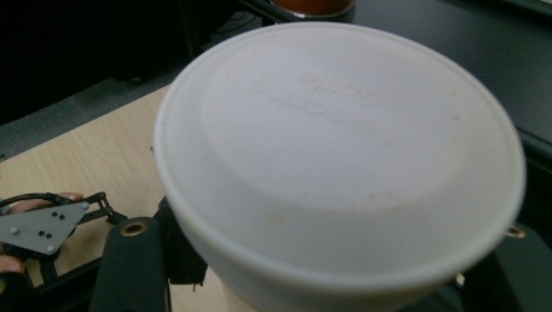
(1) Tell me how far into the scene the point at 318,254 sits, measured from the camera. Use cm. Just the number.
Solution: 5.6
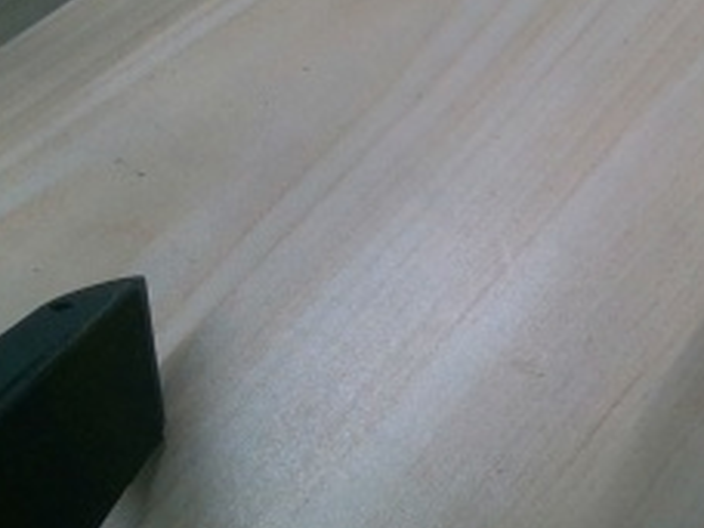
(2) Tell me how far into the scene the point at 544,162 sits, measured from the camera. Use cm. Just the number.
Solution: 15.2
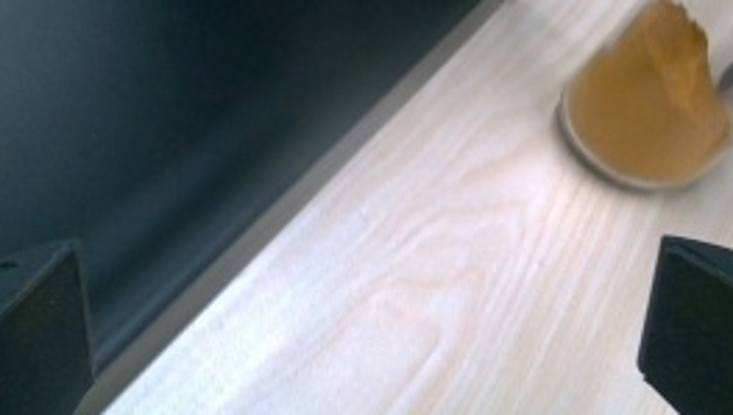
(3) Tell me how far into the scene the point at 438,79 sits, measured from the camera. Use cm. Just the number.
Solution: 27.4
